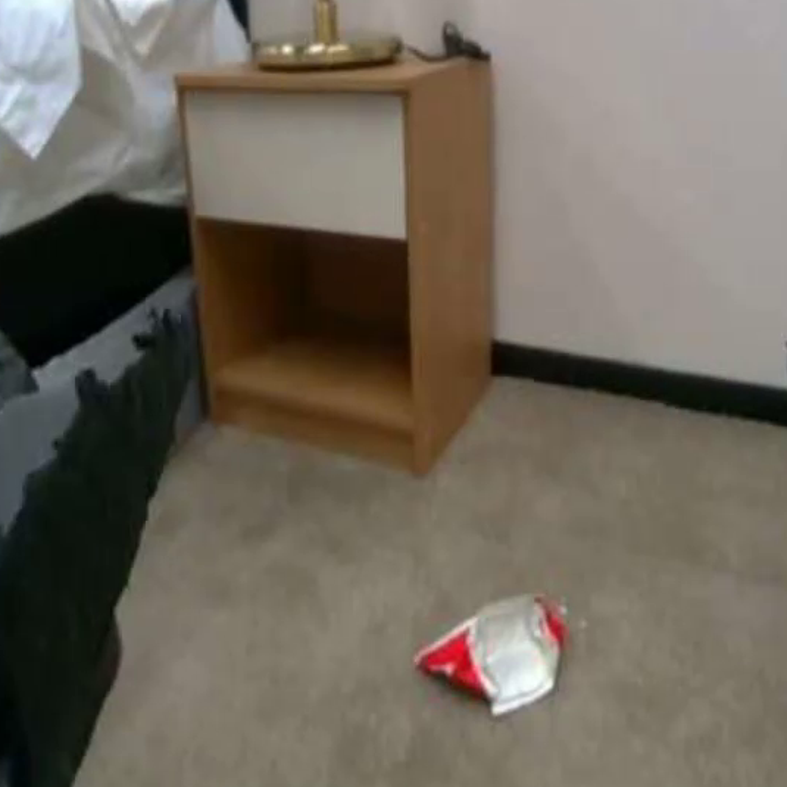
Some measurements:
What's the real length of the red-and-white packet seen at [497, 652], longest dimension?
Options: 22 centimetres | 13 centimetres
13 centimetres
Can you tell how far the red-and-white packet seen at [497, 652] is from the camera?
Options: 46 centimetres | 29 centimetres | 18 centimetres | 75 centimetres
75 centimetres
